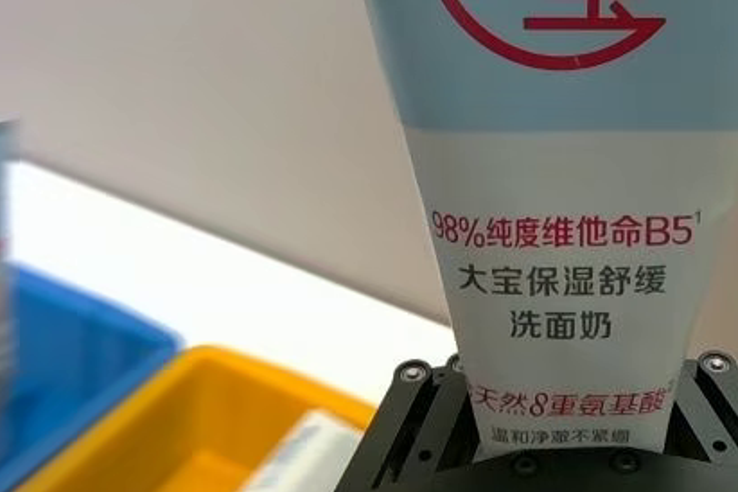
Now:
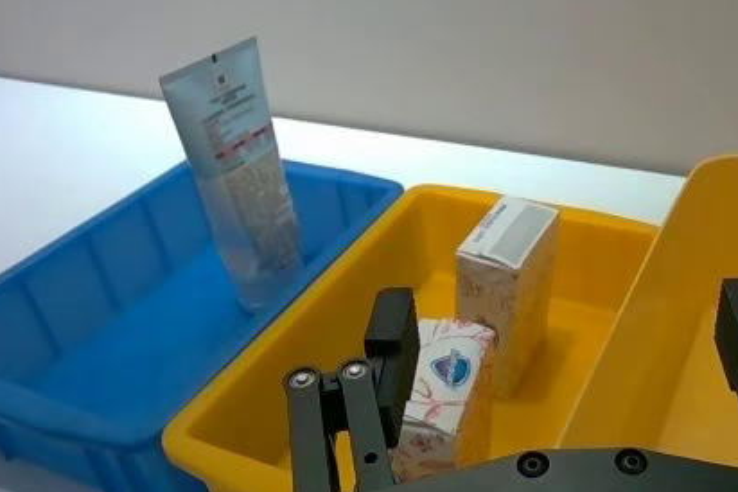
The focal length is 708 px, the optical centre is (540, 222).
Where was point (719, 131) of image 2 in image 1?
hidden
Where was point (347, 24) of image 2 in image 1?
[169, 89]
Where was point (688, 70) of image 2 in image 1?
hidden
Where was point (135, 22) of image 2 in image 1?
out of view
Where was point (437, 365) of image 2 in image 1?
out of view
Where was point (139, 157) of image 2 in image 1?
out of view
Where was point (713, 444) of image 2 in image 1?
out of view
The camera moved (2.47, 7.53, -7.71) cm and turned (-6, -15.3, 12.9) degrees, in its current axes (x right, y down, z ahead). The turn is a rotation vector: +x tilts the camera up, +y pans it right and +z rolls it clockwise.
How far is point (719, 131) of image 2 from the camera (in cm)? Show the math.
Match in image 1: hidden, so can't triangulate
Estimated depth ~ 60.7 cm
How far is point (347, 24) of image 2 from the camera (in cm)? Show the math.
Match in image 1: (169, 89)
Lens distortion: small
With the camera's turn undone = (169, 89) rotated by (6, 15.3, -12.9) degrees = (353, 88)
Shift in y = 88 - 24 = 64 px
Pixels from centre = 88 - 222 = -134 px
Depth = (focal length * move down - pixels from centre * move ahead) / shift = (708 * 7.53 - (-134) * (-7.71)) / 64 = (5331.24 - 1033.14) / 64 = 4298.1 / 64 = 67.2 cm
